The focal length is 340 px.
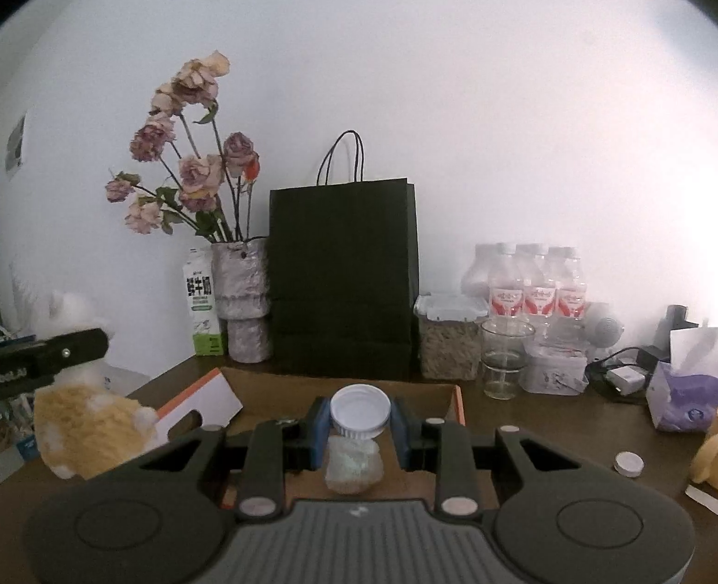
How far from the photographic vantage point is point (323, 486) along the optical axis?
318mm

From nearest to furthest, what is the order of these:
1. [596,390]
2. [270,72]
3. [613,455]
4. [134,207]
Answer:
[613,455] → [596,390] → [134,207] → [270,72]

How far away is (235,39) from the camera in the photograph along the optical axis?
63.7 centimetres

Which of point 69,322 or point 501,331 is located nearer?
point 69,322

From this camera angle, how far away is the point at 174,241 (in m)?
0.796

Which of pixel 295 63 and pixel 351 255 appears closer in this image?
pixel 351 255

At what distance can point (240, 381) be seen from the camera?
456mm

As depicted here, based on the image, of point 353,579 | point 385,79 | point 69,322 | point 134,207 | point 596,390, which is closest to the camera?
point 353,579

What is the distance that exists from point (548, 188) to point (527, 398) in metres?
0.373

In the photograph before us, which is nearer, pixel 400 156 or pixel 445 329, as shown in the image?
pixel 445 329

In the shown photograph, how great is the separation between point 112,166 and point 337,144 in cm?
75.6

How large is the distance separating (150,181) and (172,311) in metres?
0.369

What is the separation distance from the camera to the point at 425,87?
0.563 m

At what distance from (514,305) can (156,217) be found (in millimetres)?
666

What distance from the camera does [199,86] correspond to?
14.60 inches

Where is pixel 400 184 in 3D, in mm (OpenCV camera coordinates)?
(62, -162, 500)

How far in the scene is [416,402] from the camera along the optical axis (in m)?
0.403

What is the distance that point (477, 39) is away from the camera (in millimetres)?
509

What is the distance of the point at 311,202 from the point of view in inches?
22.37

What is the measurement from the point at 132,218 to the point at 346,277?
1.365 feet

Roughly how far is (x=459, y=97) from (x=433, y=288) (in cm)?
37.3

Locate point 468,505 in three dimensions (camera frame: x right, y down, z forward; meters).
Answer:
(0.021, 0.039, 0.053)

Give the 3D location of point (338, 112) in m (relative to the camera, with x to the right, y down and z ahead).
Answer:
(-0.041, -0.359, 0.619)
